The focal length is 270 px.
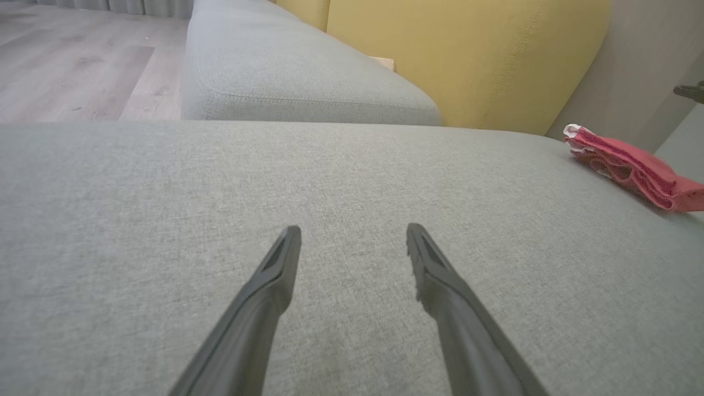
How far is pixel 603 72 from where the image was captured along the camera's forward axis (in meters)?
0.643

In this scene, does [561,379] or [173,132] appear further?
[173,132]

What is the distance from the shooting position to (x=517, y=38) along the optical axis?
547mm

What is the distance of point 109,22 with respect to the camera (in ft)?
6.845

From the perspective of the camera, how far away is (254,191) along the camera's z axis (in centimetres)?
17.4

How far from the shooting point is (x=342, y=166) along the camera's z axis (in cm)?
22.1

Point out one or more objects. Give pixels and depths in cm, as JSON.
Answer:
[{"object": "garment", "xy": [627, 165], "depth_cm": 32.6}]

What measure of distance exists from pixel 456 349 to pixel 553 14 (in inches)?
28.73

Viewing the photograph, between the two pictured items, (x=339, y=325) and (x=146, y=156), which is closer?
(x=339, y=325)

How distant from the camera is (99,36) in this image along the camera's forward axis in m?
1.720

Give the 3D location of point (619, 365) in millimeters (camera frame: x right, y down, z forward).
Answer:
(140, 82, 131)

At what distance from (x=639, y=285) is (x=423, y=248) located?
21.2 cm

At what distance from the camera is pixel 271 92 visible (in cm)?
47.0

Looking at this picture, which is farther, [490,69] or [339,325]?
[490,69]

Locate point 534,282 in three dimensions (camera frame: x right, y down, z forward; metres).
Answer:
(0.111, 0.044, 0.160)

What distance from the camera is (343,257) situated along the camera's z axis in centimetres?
14.5

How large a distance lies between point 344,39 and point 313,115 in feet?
3.009

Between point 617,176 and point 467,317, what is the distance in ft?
1.427
